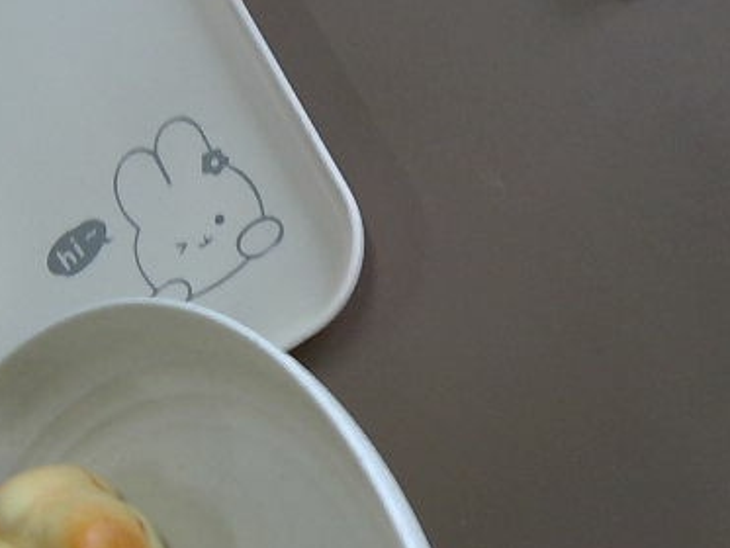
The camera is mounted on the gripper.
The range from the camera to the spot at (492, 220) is 11.4 inches.
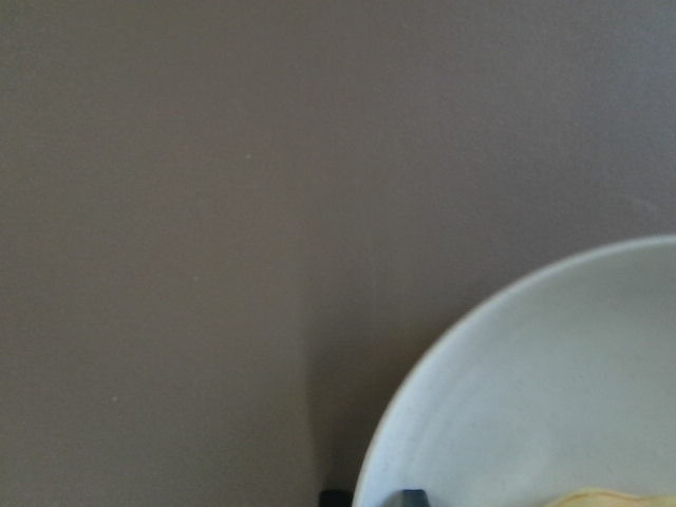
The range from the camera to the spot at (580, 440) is 5.6 inches.
